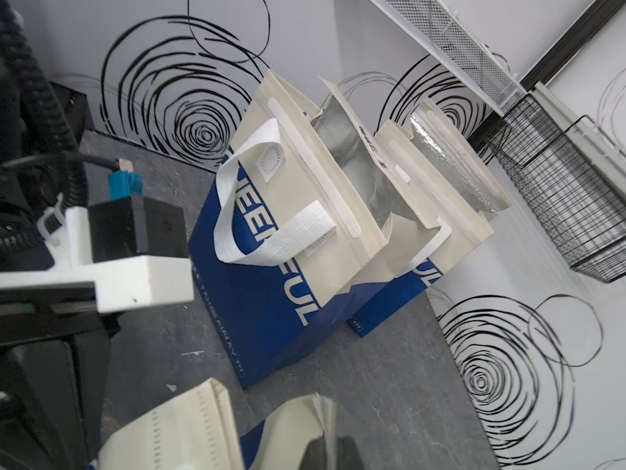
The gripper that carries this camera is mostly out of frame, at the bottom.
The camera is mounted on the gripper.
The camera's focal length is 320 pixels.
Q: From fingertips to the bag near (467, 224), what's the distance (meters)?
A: It's 0.39 m.
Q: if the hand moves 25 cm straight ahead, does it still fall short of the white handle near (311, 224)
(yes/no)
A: no
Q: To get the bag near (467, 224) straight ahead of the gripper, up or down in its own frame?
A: Move down.
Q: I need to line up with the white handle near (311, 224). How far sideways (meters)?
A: Roughly 0.02 m to the left.
